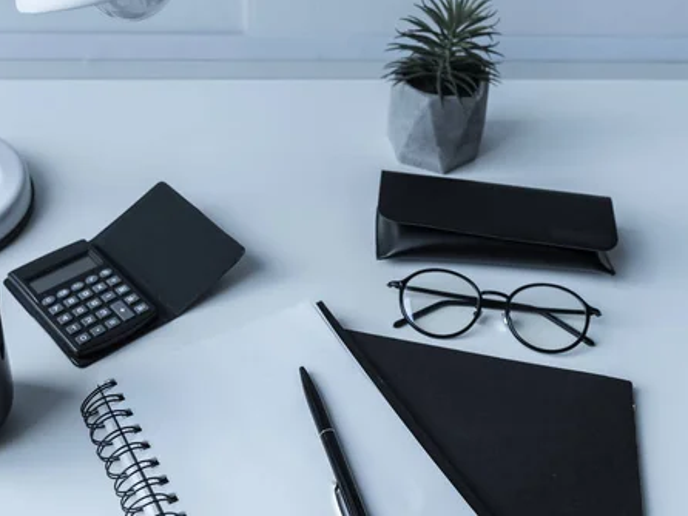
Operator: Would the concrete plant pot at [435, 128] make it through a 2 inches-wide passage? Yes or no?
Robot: no
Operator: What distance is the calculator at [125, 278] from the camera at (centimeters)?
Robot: 92.2 centimeters
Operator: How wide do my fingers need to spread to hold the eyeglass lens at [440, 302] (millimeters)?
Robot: 47 millimeters
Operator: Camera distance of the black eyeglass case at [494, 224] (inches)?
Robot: 37.7 inches
